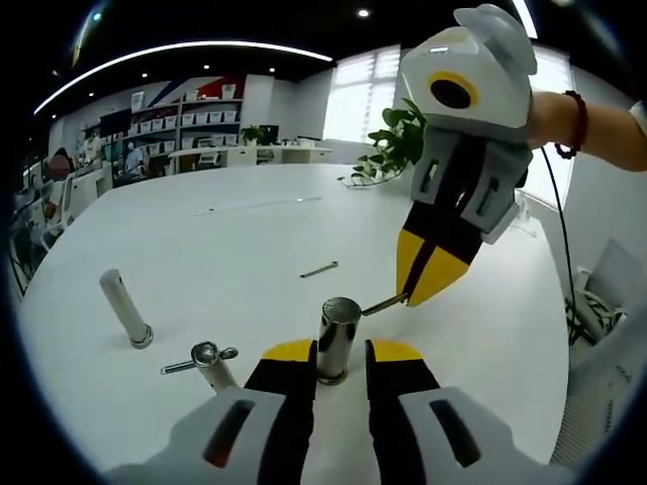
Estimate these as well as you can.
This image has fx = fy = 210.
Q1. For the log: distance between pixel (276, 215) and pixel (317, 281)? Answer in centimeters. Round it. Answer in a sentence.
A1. The real-world distance between pixel (276, 215) and pixel (317, 281) is approximately 20 cm.

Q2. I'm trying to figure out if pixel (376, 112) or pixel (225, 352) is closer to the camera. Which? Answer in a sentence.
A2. Comparing pixel (376, 112) with pixel (225, 352), the nearer to the camera is pixel (225, 352).

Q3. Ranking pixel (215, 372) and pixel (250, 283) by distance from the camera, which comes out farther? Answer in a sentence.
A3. Ranking pixel (215, 372) and pixel (250, 283) by depth, the farther comes out as pixel (250, 283).

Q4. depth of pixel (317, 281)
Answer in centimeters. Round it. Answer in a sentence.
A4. From the lens, pixel (317, 281) is about 22 cm away.

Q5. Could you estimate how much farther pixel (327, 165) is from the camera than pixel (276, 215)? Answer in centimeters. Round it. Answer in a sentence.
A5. With pixel (276, 215) set to zero depth, pixel (327, 165) sits at 76 cm.

